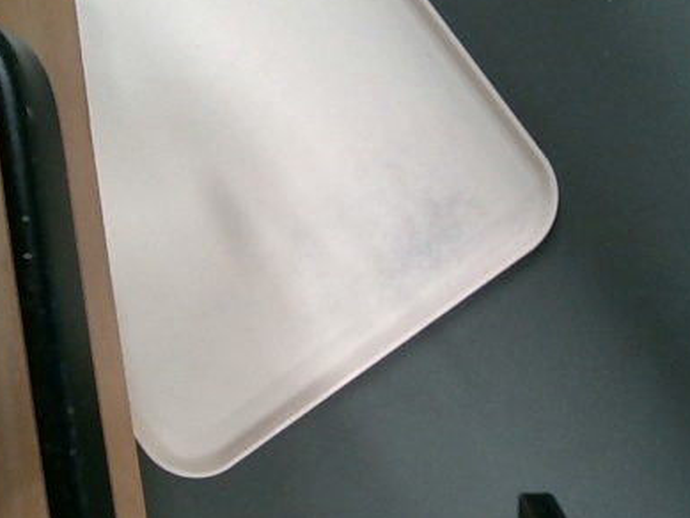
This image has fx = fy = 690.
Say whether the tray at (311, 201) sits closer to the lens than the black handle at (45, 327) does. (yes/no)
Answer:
No.
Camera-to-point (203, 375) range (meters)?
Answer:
0.380
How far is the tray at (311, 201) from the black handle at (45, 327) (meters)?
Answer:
0.264
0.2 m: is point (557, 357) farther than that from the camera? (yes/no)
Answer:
Yes.
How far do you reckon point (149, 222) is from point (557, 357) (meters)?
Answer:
0.234
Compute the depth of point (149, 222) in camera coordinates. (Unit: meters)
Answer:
0.381
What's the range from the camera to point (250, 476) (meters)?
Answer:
0.381
